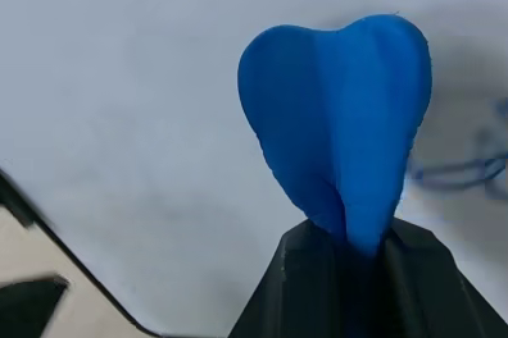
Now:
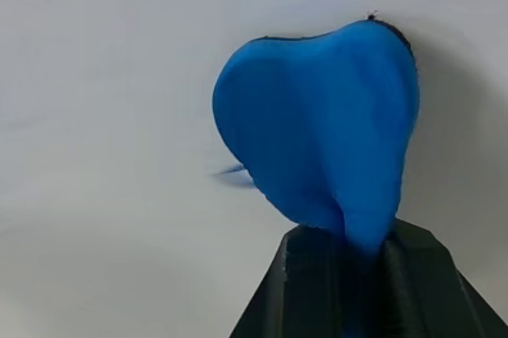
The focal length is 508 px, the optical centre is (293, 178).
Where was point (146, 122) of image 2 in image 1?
hidden
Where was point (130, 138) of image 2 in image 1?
hidden
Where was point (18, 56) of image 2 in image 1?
hidden
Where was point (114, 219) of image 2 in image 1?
[285, 210]
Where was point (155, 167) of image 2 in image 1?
hidden
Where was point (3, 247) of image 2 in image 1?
[187, 225]
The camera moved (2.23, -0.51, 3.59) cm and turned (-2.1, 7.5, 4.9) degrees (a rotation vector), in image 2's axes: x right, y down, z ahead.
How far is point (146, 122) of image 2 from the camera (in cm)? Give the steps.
Match in image 1: hidden, so can't triangulate
Depth by eye ≈ 10.6 cm
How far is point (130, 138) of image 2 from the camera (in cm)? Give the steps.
Match in image 1: hidden, so can't triangulate
Depth by eye ≈ 11.0 cm
